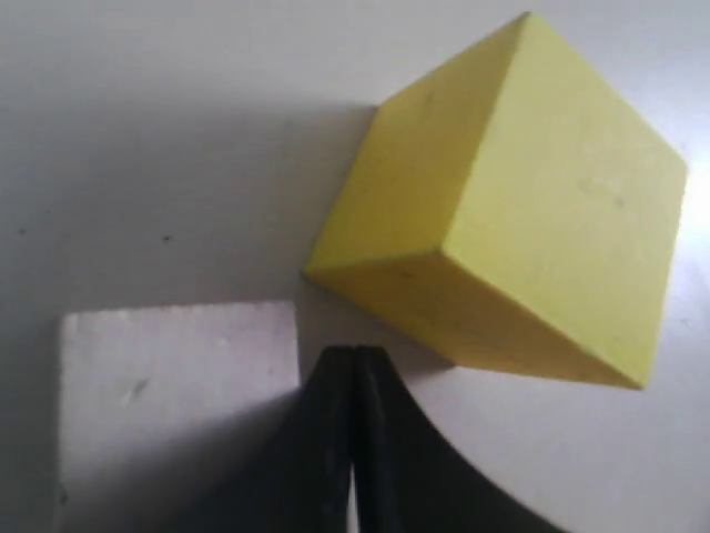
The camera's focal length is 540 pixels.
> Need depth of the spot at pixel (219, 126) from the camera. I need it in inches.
5.5
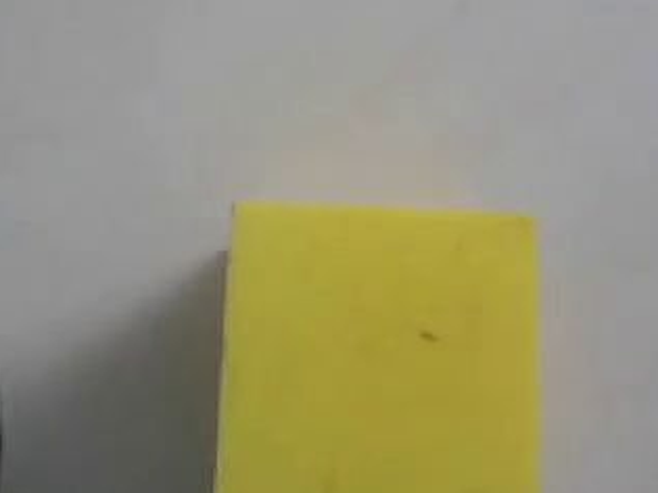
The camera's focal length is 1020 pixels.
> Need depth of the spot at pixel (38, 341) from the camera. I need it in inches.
10.0
